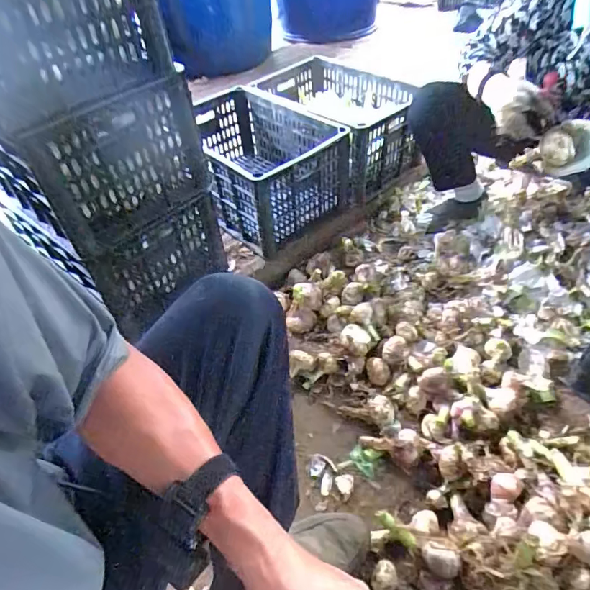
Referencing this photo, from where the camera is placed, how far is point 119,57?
63.6cm

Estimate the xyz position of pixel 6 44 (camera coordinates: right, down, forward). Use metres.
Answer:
(-0.353, -0.306, 0.528)

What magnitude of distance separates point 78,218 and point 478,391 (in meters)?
0.79

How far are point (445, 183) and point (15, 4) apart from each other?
44.52 inches

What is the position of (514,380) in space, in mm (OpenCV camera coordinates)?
(427, 166, 843)

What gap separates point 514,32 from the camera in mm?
916

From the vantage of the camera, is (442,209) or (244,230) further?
(442,209)

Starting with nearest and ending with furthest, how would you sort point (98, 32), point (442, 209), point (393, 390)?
point (98, 32)
point (393, 390)
point (442, 209)

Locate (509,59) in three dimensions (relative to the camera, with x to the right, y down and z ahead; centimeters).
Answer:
(47.2, -51.8, 95.1)

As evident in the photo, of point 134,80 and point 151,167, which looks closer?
point 134,80

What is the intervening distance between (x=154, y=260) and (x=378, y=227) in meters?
0.69

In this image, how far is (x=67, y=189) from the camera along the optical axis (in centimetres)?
67.3

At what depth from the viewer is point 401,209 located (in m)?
1.31

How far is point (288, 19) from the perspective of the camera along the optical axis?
7.684 feet

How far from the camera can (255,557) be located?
31.7 cm

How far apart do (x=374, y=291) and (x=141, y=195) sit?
564mm

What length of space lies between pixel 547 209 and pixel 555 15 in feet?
1.47

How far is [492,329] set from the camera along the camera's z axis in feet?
3.10

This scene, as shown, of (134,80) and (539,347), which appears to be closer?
(134,80)

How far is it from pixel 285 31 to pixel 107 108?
2.12 metres

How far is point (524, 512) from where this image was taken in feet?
1.99

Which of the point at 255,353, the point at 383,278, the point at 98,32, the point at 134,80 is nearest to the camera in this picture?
the point at 255,353

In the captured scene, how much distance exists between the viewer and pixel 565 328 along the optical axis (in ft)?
3.08
